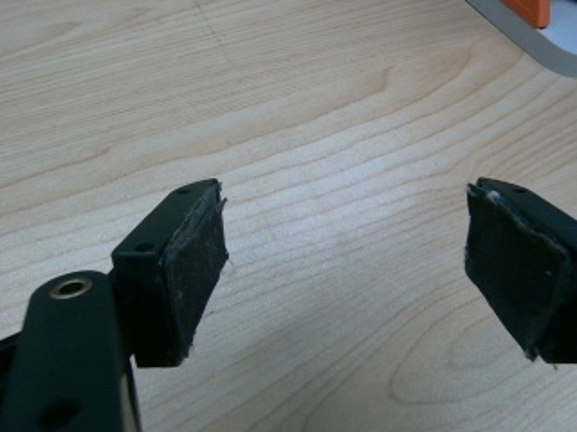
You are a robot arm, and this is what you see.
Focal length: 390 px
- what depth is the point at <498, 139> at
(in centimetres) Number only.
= 16.7
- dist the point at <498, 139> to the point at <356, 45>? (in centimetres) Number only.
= 8.7
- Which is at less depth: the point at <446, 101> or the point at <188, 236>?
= point at <188, 236>
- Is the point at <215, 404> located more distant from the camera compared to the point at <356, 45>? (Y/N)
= N
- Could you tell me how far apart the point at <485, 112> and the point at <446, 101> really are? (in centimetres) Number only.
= 1.9
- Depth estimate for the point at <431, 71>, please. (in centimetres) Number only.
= 19.2
